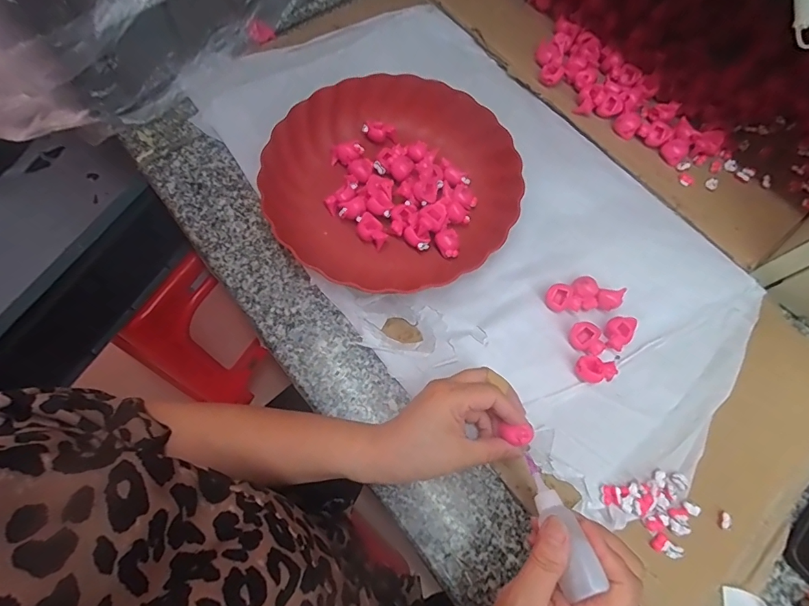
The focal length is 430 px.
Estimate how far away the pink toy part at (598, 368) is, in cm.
38.4
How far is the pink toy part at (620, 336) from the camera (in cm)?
39.8
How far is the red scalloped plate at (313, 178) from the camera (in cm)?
43.7
